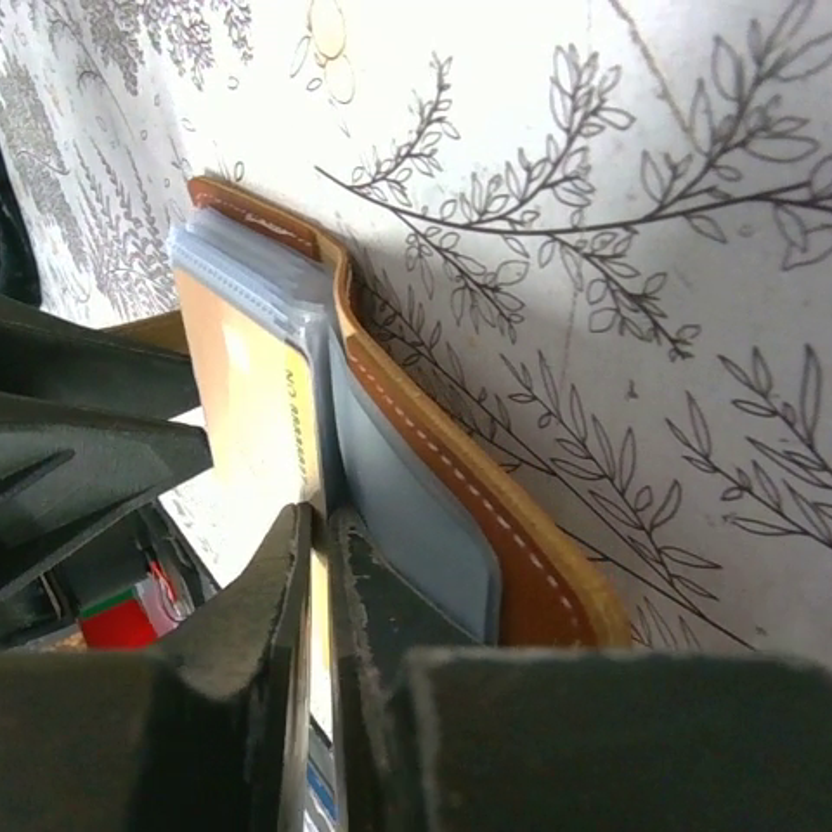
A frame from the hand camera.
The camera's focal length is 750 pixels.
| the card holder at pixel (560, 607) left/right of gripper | right |
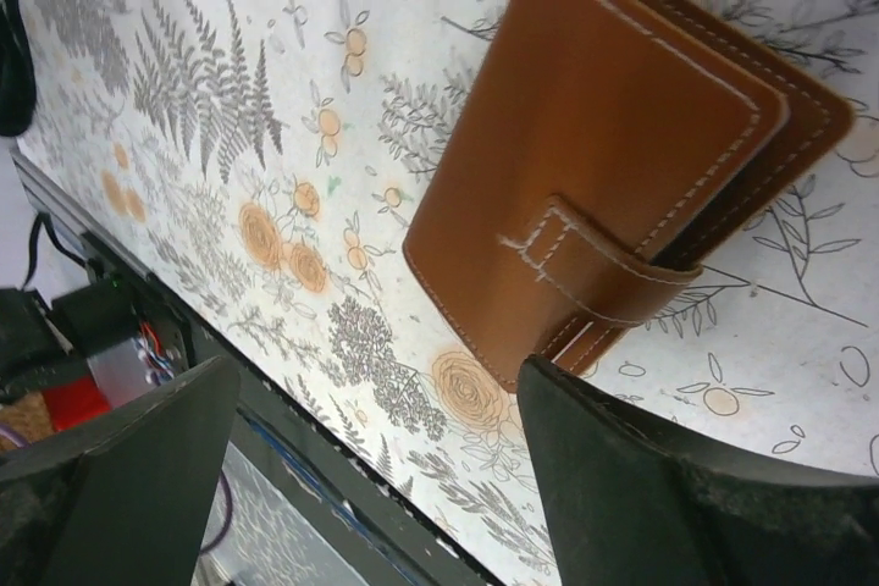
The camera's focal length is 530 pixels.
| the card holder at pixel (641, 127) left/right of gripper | right |
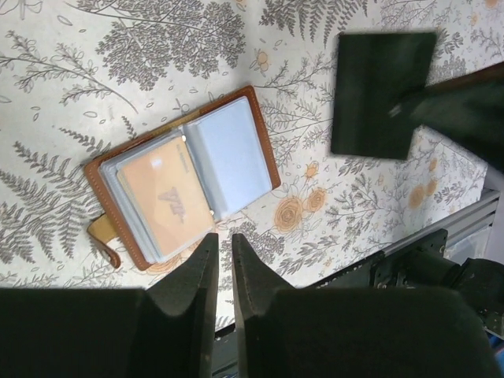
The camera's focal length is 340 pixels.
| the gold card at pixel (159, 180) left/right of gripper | left |
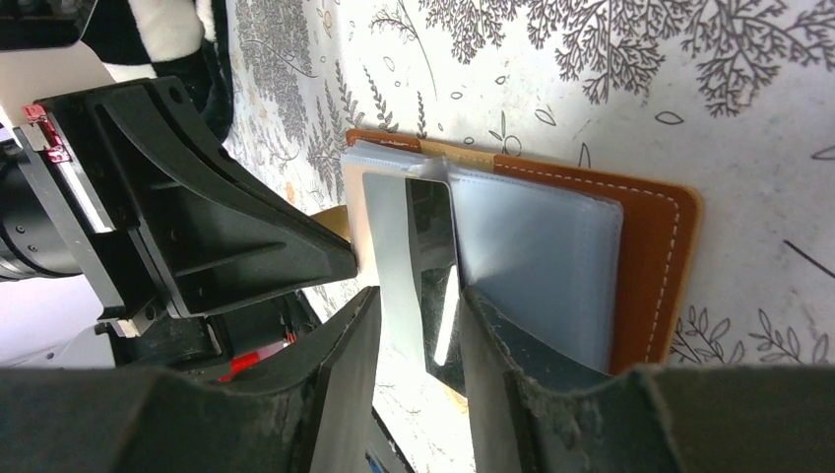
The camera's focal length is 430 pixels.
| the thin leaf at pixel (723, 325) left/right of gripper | right |
